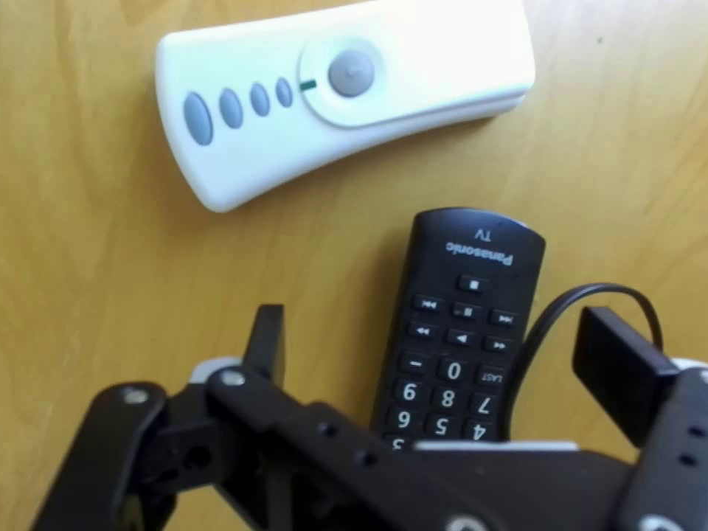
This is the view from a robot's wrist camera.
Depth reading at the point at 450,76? 18.7 cm
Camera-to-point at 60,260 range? 20.2 cm
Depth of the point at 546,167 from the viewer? 22.8 cm
